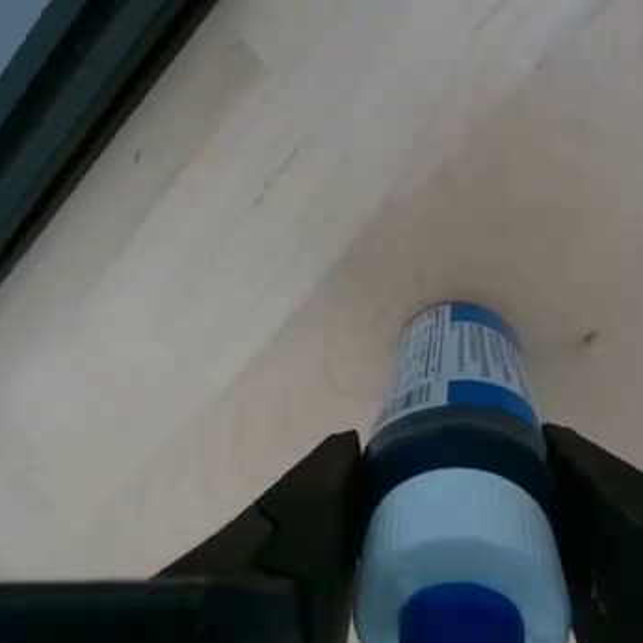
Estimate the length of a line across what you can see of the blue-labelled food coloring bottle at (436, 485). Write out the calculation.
True size ≈ 2.6 cm
Endpoints: (368, 485), (554, 485)
Apparent size = 554 - 368 = 186 px
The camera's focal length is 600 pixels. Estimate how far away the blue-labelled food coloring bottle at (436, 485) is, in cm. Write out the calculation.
Depth = focal length · true size / apparent size = 600 · 2.6 / 186 = 8.4 cm
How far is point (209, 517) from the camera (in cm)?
18.6
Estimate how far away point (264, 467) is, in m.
0.179
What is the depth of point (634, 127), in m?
0.140
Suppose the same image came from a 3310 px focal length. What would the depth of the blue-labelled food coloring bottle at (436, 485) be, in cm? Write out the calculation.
Depth = focal length · true size / apparent size = 3310 · 2.6 / 186 = 46.3 cm
